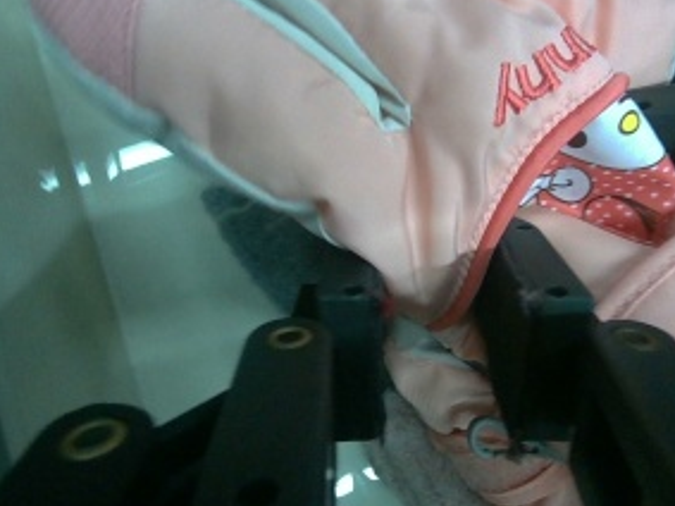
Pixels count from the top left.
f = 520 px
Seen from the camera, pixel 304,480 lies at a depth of 4.8 cm.
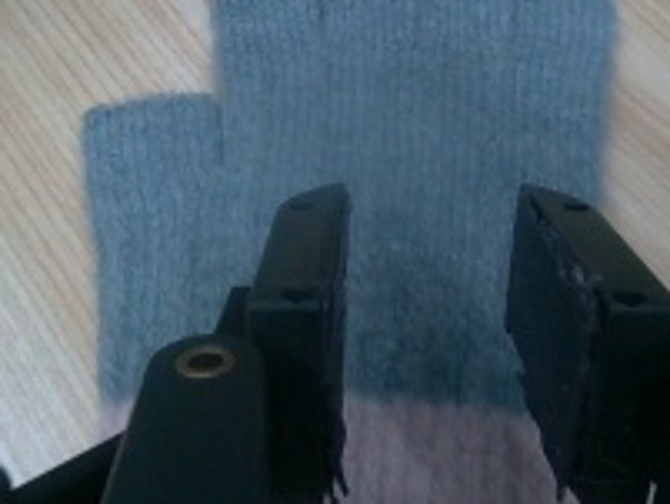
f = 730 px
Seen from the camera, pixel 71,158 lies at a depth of 15.7 cm.
